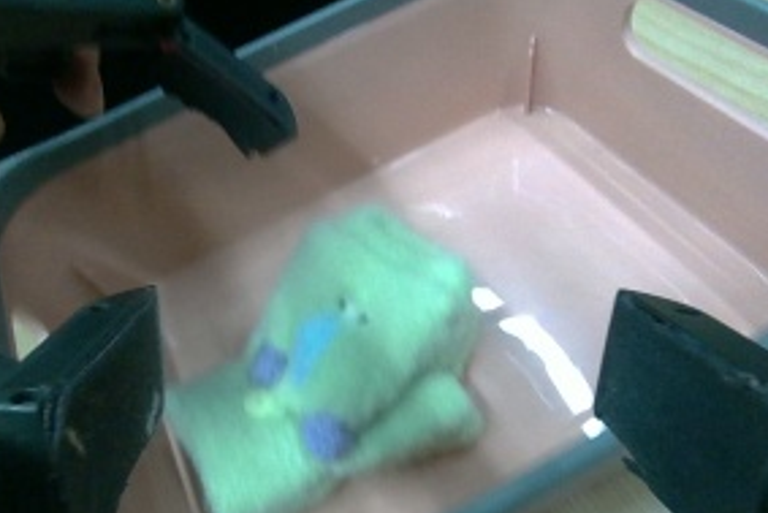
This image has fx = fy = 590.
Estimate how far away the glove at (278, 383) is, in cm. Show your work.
Real size ≈ 10.9 cm
Opposite edges: (172, 431), (472, 298)
Size in the image = sqrt((472 - 172)^2 + (431 - 298)^2) = 328 px
Depth = focal length * real size / size in the image = 590 * 10.9 / 328 = 19.6 cm
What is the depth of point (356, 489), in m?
0.21
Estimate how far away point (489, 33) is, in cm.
27.1
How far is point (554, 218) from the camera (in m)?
0.26
